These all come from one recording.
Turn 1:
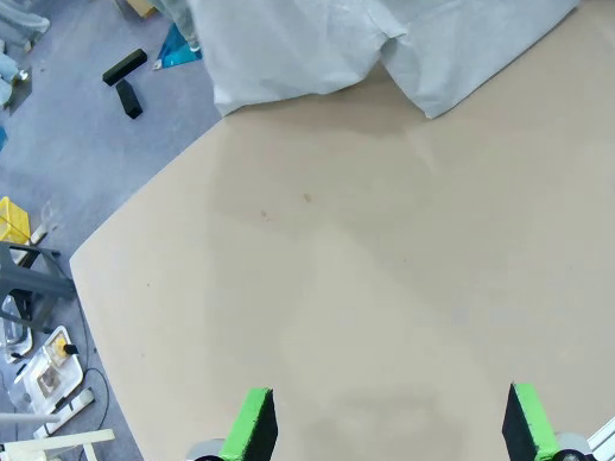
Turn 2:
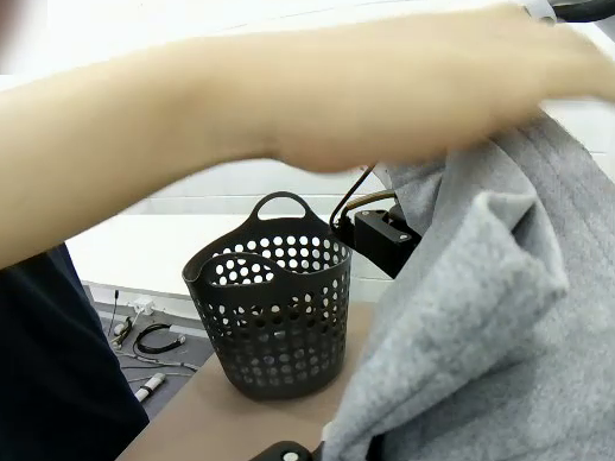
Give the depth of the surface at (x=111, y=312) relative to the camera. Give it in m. ~2.41 m
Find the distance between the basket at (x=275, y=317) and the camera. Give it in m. ~0.52 m
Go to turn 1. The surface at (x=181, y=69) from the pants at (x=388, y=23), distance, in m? ~1.82 m
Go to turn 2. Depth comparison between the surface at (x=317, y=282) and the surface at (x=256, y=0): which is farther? the surface at (x=256, y=0)
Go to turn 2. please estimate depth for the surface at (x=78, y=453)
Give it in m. ~0.47 m
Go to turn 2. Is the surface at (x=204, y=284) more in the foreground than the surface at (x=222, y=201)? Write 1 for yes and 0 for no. 1
